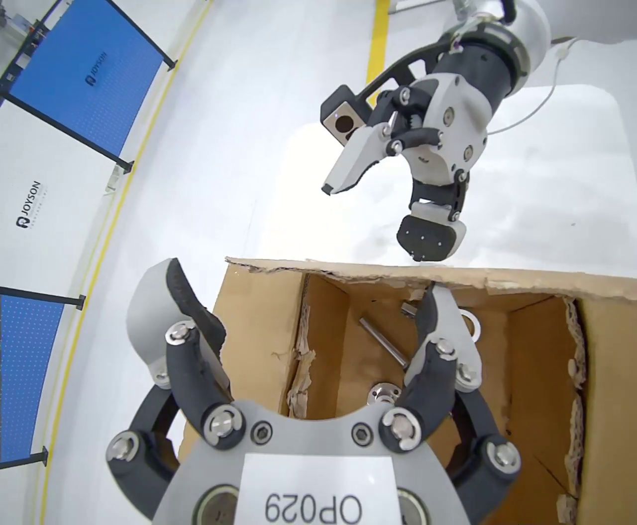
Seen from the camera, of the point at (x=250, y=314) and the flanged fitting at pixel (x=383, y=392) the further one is the flanged fitting at pixel (x=383, y=392).
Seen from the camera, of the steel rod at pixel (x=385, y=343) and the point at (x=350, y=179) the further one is the steel rod at pixel (x=385, y=343).
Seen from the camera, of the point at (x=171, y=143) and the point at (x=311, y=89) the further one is the point at (x=171, y=143).
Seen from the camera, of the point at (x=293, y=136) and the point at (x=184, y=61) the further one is the point at (x=184, y=61).
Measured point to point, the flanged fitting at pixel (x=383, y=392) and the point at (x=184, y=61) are 388.6 cm apart.
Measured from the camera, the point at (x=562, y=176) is 31.0 cm away.
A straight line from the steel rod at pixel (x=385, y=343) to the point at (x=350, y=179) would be 27.0 cm long.
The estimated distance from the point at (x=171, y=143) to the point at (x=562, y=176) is 269.2 cm.
